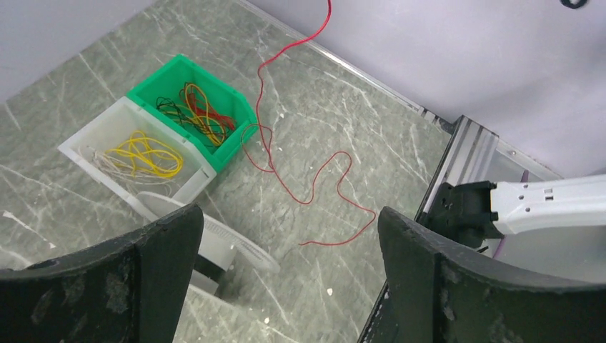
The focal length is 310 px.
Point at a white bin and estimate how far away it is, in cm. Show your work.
Location: (125, 118)
Edge pixels: (91, 121), (192, 199)
Apparent size = √((192 − 91)² + (199 − 121)²) = 128 px
Actual size ≈ 18.6 cm
Distance from the camera = focal length × actual size ÷ apparent size = 310 × 18.6 ÷ 128 = 45.0 cm
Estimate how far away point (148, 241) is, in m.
0.097
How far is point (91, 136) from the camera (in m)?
0.453
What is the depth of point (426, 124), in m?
0.669
